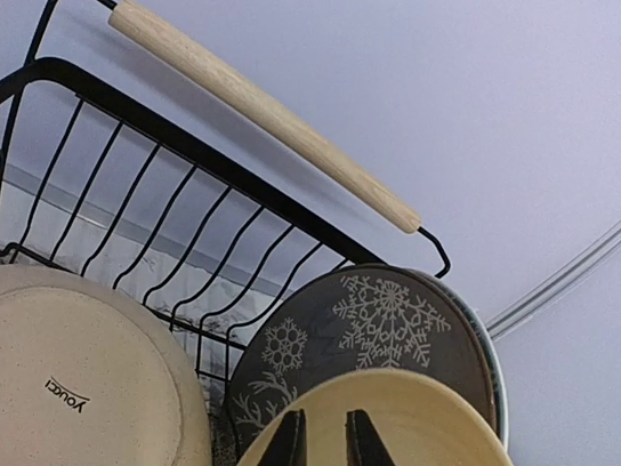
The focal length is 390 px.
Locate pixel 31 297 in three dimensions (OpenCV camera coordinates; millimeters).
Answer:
(-162, 38, 182)

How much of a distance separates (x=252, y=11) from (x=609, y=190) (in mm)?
587

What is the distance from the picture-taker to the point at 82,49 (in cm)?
23.7

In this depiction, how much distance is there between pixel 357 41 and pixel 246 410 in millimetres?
302

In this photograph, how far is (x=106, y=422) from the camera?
171mm

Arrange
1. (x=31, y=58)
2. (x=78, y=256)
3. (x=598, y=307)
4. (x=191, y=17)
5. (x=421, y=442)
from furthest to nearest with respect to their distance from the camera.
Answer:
(x=598, y=307), (x=78, y=256), (x=191, y=17), (x=31, y=58), (x=421, y=442)

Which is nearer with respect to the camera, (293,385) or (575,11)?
(293,385)

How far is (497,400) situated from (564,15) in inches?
14.53

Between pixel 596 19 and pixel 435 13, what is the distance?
20.7 cm

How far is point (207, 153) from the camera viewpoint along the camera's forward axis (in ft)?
0.73

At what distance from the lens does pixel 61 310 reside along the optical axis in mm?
192

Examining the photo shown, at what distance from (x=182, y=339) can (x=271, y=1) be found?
0.28 m

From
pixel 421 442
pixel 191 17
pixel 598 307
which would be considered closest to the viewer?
pixel 421 442

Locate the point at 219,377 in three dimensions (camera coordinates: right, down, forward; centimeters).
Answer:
(-7.6, 12.0, 30.1)

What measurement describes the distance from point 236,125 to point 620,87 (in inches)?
18.45

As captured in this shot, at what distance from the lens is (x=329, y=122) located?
33.4 centimetres

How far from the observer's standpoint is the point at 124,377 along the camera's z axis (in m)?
0.20

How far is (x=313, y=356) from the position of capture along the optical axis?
0.827ft

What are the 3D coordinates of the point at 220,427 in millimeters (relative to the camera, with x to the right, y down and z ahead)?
(-70, 150, 267)

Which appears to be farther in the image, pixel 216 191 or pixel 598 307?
pixel 598 307

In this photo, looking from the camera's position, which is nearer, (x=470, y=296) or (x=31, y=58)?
(x=31, y=58)

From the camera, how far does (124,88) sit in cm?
26.8

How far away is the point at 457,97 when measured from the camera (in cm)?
33.9
